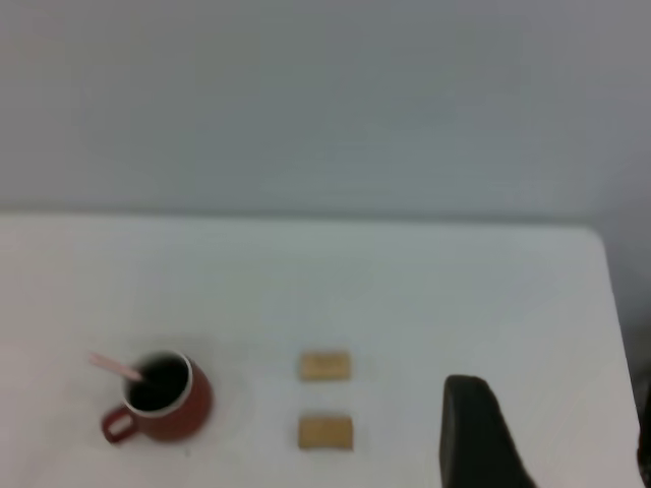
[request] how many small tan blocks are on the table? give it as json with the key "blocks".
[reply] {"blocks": 2}
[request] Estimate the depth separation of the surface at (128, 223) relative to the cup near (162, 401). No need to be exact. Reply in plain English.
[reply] The depth gap between the cup near (162, 401) and the farther surface at (128, 223) is 209 mm.
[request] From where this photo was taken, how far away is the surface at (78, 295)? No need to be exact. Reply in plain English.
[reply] Along the camera's viewing axis, the surface at (78, 295) is 841 mm out.
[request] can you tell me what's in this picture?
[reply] a white table with a dark red mug that has a pinkish stick poking out of it, two small tan blocks, and dark gripper fingers at the lower right edge.
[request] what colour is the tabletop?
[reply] the tabletop is white.
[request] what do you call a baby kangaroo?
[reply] a baby kangaroo is called a joey.
